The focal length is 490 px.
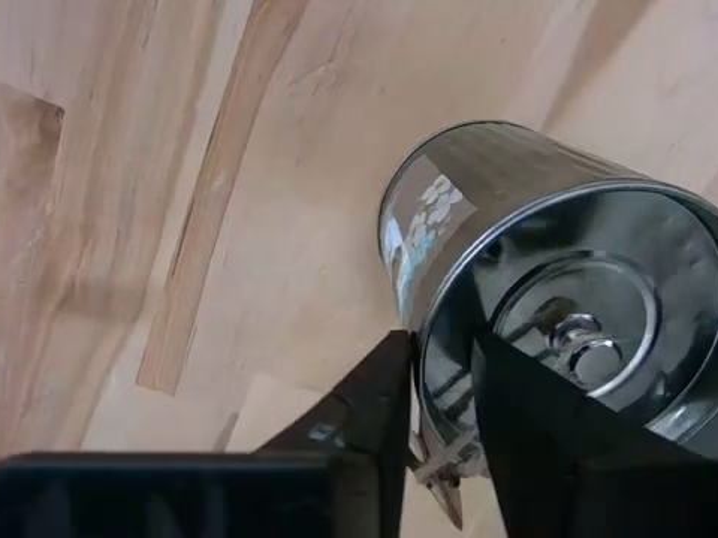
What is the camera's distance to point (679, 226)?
9.5 cm

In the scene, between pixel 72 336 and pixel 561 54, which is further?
pixel 72 336

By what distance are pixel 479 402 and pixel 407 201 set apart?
0.067m

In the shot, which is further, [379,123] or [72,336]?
[72,336]

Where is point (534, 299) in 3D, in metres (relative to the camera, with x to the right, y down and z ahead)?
(0.037, 0.006, 0.099)

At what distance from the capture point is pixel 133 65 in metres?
0.148

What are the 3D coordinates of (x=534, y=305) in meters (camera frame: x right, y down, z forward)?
(0.037, 0.008, 0.100)

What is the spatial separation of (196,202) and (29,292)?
0.071 m

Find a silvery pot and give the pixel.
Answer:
[569,284]

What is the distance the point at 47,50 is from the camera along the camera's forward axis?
0.146 m

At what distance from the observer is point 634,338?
4.08 inches

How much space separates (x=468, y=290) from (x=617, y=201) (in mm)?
34

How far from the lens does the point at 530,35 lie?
14.6cm

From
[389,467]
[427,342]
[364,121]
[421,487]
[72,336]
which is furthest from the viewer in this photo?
[421,487]

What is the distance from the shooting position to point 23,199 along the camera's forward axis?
0.165 m

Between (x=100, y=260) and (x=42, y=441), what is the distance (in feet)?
0.300

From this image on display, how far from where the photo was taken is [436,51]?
14.8 cm

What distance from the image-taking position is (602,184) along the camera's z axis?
0.283 feet
